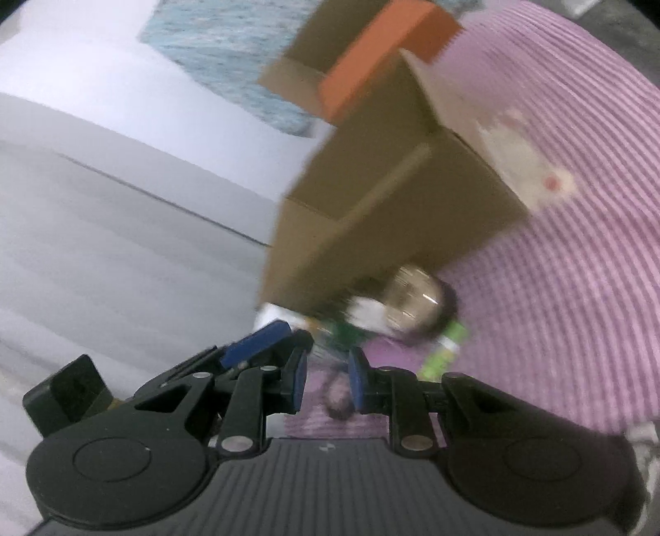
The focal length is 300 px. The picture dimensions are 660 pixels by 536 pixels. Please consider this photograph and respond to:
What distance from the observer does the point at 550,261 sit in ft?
0.628

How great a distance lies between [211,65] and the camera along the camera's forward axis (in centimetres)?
118.3

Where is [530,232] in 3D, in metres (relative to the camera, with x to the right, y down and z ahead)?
(0.169, -0.041, 0.214)

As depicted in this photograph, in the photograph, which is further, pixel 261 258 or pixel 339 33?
pixel 261 258

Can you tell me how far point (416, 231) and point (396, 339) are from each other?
122 mm

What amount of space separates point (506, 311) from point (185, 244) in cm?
133.0

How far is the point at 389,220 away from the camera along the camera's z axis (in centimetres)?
23.7

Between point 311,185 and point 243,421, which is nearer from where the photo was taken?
point 243,421

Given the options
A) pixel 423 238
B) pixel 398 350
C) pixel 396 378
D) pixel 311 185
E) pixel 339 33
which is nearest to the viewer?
pixel 396 378

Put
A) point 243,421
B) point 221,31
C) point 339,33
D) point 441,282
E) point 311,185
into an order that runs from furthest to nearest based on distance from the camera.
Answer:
1. point 221,31
2. point 339,33
3. point 311,185
4. point 441,282
5. point 243,421

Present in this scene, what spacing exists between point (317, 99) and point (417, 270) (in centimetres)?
73.5

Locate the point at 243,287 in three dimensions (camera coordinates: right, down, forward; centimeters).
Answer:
(-38.6, 2.4, 139.2)

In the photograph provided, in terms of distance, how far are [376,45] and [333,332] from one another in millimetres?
703

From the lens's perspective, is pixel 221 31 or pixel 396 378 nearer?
pixel 396 378

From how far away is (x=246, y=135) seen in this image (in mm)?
1304

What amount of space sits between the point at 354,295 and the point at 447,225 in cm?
14.3

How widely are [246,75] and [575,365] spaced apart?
164.2cm

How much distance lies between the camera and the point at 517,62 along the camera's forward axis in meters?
0.262

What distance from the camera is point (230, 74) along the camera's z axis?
4.045 ft

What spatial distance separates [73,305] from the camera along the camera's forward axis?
0.902 m

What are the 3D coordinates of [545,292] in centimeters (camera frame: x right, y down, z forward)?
(16.2, 0.8, 18.8)

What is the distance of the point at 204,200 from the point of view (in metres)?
1.235

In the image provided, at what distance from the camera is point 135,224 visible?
1157mm
